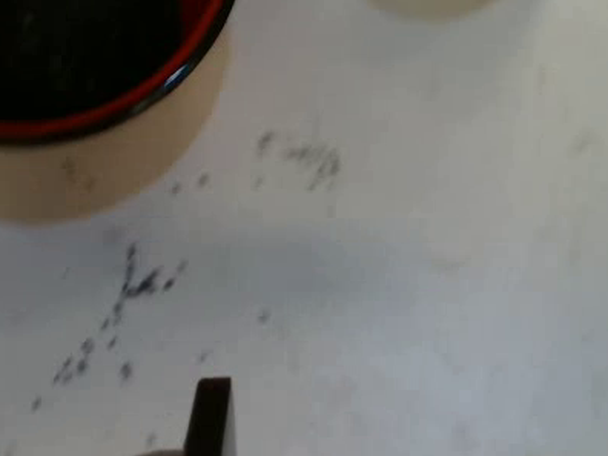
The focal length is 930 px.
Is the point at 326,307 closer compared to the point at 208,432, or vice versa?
the point at 208,432

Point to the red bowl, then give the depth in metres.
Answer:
(31, 6), 0.392 metres

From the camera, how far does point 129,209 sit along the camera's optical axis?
368mm

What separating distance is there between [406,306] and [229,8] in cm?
12.8

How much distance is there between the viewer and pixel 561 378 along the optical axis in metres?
0.343

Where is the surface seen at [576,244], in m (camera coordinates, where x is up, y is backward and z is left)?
(-0.007, -0.360, -0.103)

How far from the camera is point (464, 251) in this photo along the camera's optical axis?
360 mm

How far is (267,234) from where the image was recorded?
1.192ft

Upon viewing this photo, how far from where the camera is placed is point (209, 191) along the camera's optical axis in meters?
0.370

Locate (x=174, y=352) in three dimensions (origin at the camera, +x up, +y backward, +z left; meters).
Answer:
(-0.047, -0.348, 0.049)

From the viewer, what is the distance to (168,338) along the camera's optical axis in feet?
1.149

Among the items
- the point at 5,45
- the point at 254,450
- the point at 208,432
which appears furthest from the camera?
the point at 5,45

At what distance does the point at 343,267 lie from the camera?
35.8 cm

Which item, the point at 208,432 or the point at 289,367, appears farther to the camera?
the point at 289,367

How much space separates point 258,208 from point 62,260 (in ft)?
0.262

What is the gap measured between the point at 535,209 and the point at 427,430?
0.096 meters

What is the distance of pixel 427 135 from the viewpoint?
0.376 meters

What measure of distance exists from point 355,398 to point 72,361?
10.7 cm
